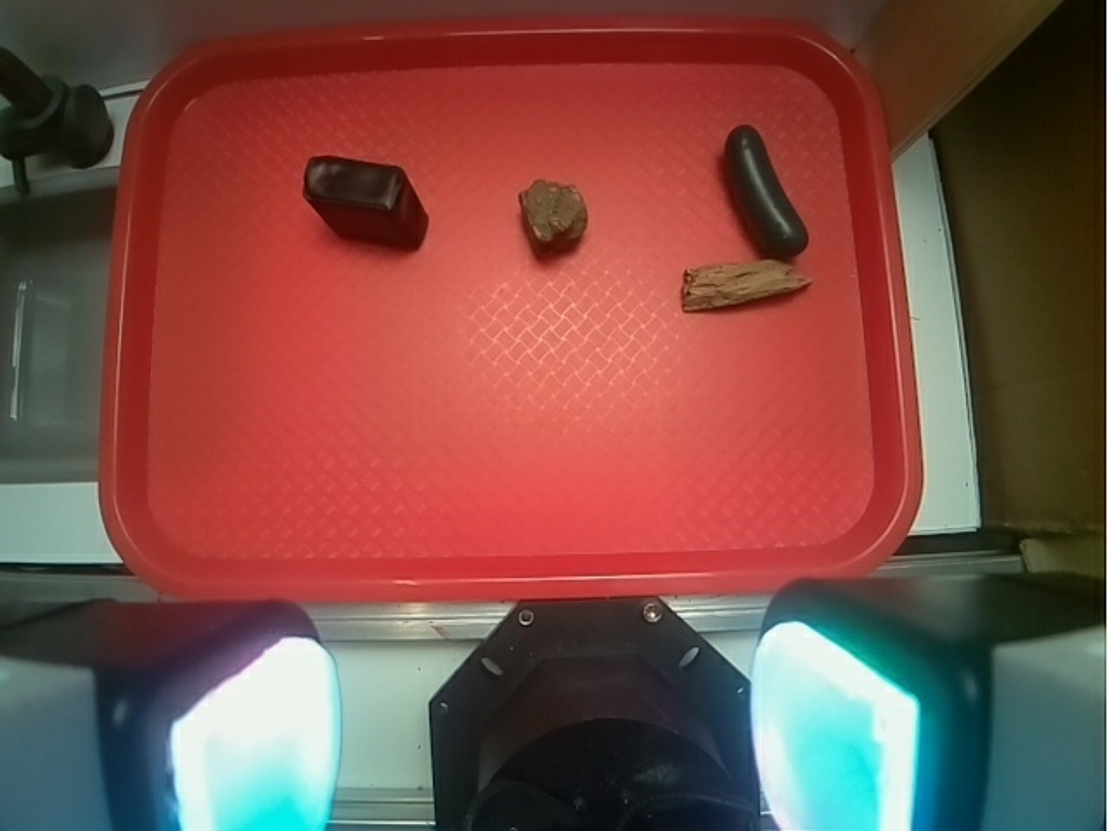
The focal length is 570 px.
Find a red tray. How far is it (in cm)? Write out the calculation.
Position in the image: (139, 347)
Opposite edges: (107, 318), (907, 306)
Apparent size = sqrt((907 - 107)^2 + (318 - 306)^2) = 800 px
Real size: about 41.2 cm
Distance = focal length * real size / apparent size = 570 * 41.2 / 800 = 29.4 cm
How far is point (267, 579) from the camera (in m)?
0.274
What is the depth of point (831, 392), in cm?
29.4
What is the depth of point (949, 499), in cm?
29.4
